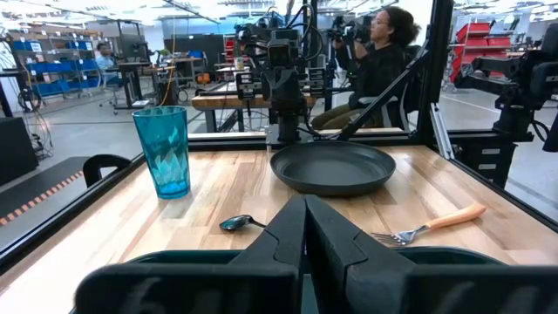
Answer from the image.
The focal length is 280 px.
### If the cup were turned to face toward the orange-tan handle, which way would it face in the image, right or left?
Right.

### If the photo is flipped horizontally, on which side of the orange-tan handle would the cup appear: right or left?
Right.

